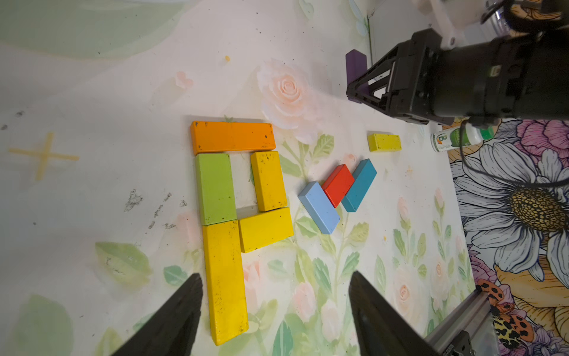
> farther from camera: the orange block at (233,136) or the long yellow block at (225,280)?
the orange block
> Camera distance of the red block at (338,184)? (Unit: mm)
274 mm
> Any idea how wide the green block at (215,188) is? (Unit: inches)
1.2 in
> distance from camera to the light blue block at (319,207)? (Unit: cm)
24.7 cm
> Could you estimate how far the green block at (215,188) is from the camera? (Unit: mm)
182 mm
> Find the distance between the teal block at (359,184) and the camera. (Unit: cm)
30.0 cm
